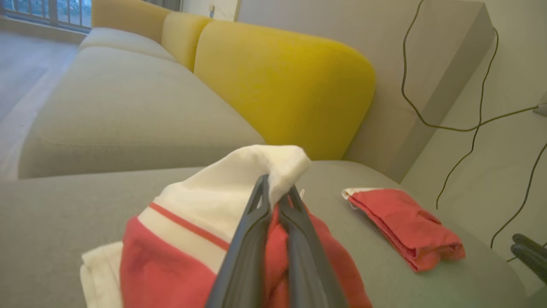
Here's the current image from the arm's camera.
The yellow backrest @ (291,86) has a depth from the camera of 65.4 cm.
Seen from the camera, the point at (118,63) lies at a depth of 83.3 cm.
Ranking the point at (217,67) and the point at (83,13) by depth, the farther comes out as the point at (83,13).
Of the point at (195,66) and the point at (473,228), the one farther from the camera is the point at (195,66).
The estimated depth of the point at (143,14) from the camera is 205.5 cm.
